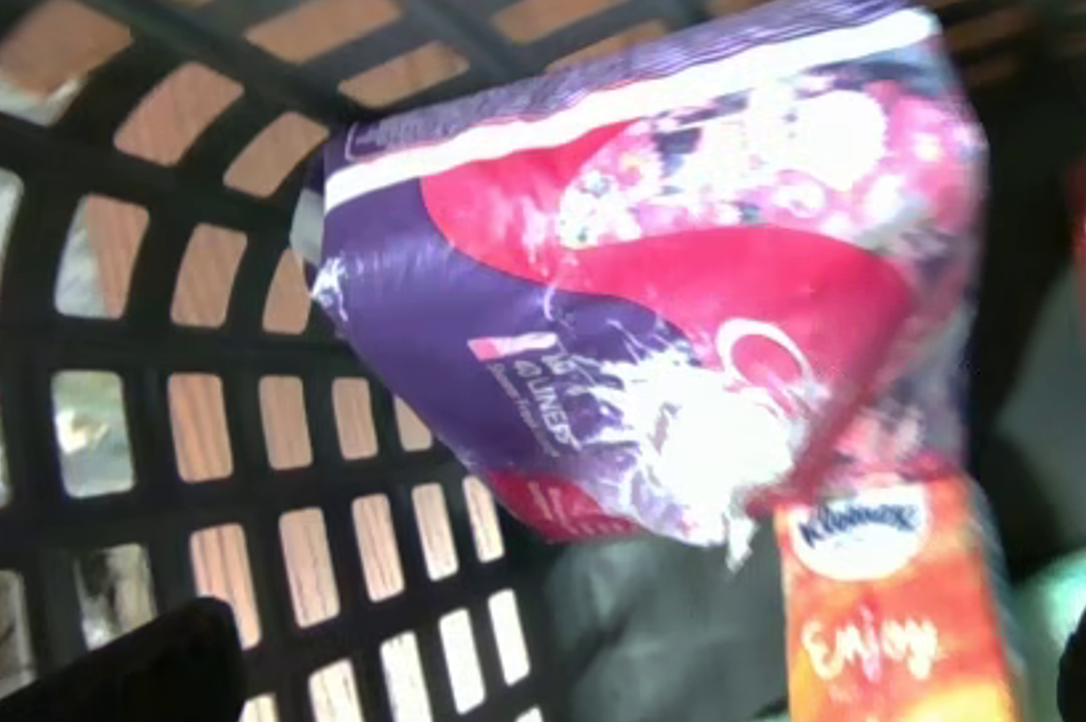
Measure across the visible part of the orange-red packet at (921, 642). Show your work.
Physical size ~ 4.7 cm
Endpoints: (790, 651), (999, 637)
Apparent size = sqrt((999 - 790)**2 + (651 - 637)**2) = 209 px
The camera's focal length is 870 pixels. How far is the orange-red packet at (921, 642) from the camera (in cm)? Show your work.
Distance = focal length * physical size / apparent size = 870 * 4.7 / 209 = 19.6 cm
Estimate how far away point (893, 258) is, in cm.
15.1
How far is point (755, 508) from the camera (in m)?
0.193
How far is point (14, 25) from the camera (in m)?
0.122
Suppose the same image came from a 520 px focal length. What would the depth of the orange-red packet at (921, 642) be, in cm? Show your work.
Distance = focal length * physical size / apparent size = 520 * 4.7 / 209 = 11.7 cm
